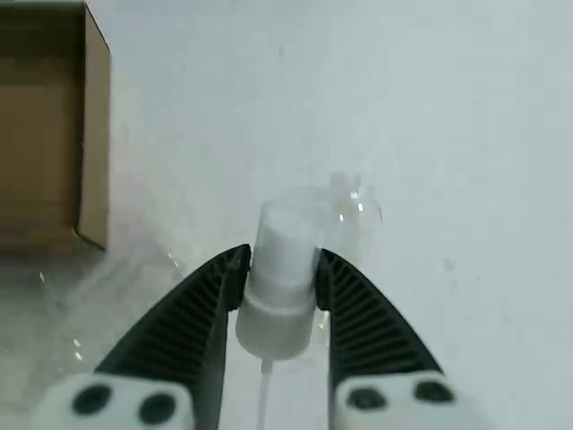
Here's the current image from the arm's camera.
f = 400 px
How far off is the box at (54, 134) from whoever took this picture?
322 mm
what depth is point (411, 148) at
350 mm
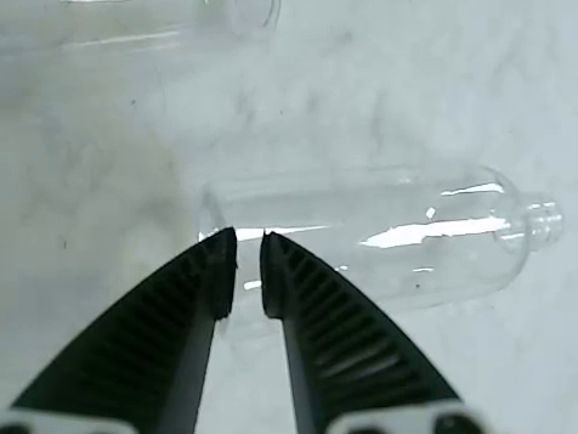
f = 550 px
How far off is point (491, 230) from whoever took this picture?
228 mm
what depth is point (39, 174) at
173 mm
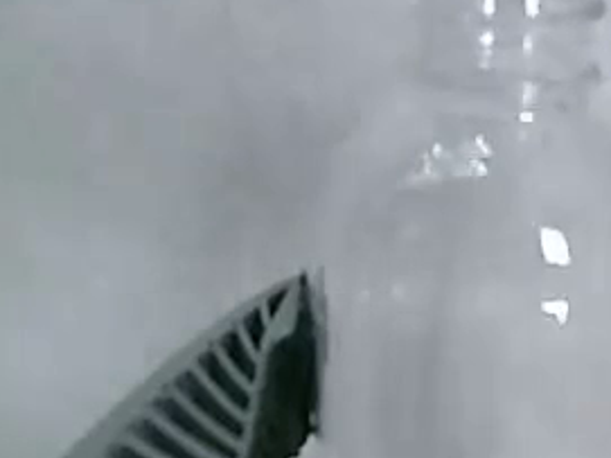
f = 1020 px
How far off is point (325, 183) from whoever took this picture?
165 mm
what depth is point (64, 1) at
172 mm
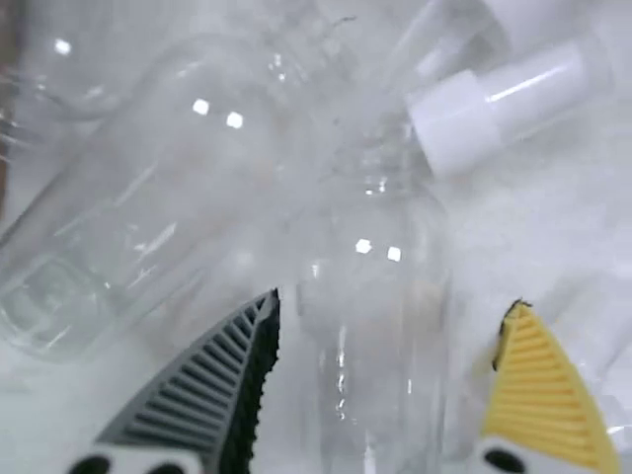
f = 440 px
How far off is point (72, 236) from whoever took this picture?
153 mm
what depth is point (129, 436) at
80 mm
